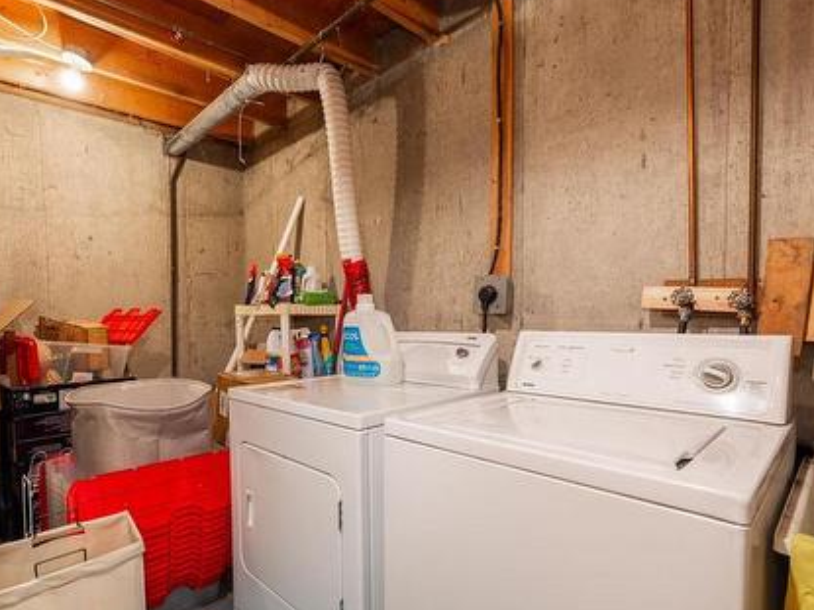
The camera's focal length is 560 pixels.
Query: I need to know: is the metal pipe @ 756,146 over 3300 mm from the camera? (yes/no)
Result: no
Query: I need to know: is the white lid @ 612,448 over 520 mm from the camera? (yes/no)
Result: yes
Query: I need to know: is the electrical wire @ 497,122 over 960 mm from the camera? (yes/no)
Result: yes
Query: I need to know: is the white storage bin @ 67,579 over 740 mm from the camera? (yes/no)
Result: yes
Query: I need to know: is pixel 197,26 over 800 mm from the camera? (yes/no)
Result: yes
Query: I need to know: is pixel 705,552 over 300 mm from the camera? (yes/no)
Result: yes
